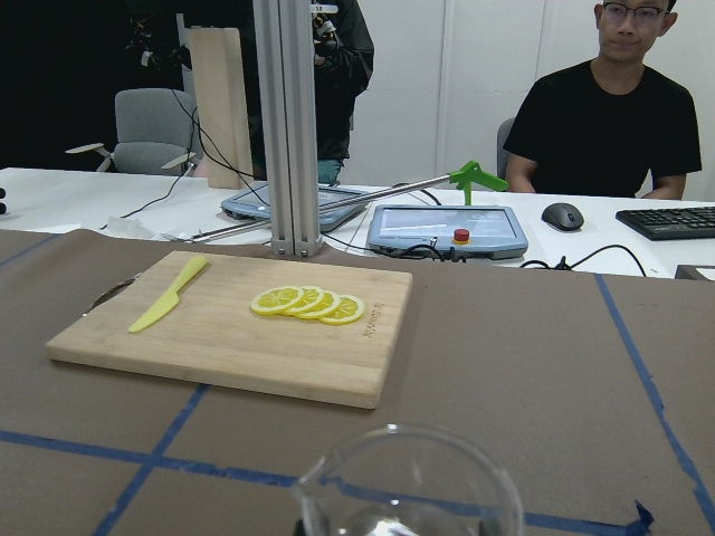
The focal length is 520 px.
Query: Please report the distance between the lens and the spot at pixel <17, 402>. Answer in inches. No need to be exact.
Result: Estimated at 18 in.
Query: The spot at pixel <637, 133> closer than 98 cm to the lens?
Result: no
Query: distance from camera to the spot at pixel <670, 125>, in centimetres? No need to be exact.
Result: 143 cm, roughly.
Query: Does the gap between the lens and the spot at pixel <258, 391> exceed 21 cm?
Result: yes
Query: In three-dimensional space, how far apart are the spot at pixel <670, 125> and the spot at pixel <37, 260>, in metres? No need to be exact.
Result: Straight line: 1.55 m.
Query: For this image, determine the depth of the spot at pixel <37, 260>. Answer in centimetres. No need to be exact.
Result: Its depth is about 72 cm.
